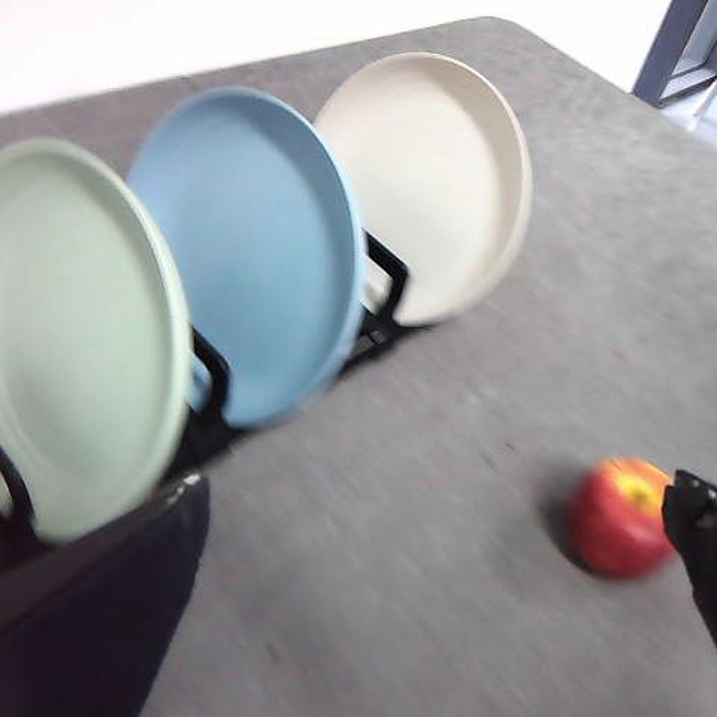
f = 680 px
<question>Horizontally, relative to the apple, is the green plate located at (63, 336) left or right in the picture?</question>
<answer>left</answer>
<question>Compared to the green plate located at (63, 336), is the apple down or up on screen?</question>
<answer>down</answer>
